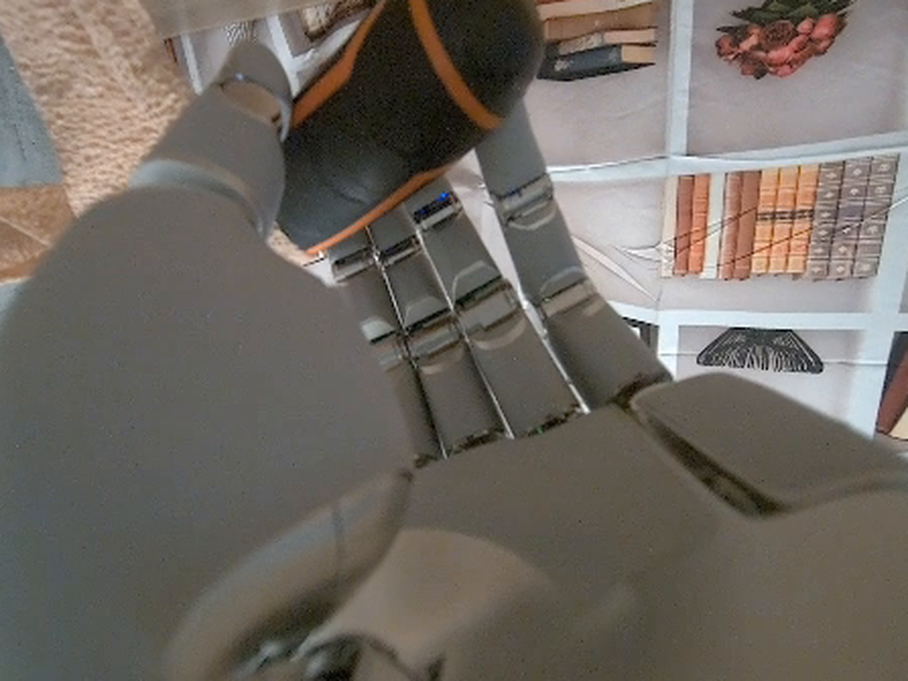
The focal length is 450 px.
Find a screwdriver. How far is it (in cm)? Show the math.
Pixel: (405, 80)
Opposite edges: (344, 45), (459, 160)
Span in pixels = sqrt((459 - 344)^2 + (160 - 45)^2) = 163 px
Physical span ≈ 3.6 cm
Depth = focal length * physical span / span in pixels = 450 * 3.6 / 163 = 9.9 cm
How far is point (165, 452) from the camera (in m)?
0.04
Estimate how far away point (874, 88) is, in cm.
39.8
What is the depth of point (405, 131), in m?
0.10
